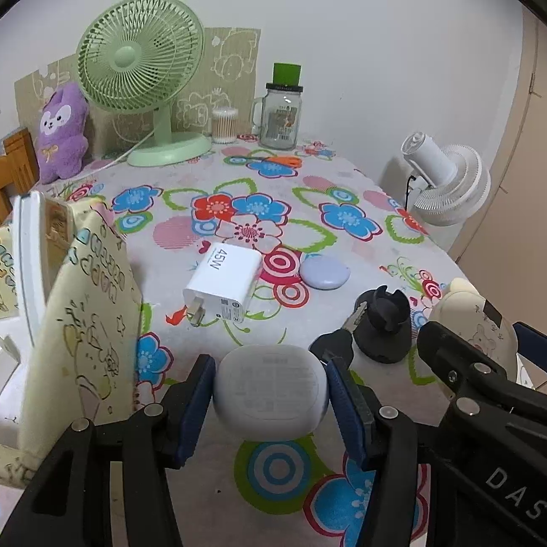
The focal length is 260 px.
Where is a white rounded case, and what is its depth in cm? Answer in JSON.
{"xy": [270, 389], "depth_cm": 10.2}
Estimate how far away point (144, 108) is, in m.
0.299
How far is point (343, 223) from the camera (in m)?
0.296
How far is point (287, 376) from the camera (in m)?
0.106
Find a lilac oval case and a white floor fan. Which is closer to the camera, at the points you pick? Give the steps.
Lilac oval case: at (325, 272), depth ≈ 22.4 cm
White floor fan: at (447, 185), depth ≈ 54.4 cm
Comparison: 22.4 < 54.4
Closer to the camera: lilac oval case
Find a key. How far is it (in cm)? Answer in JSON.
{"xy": [333, 346], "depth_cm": 18.0}
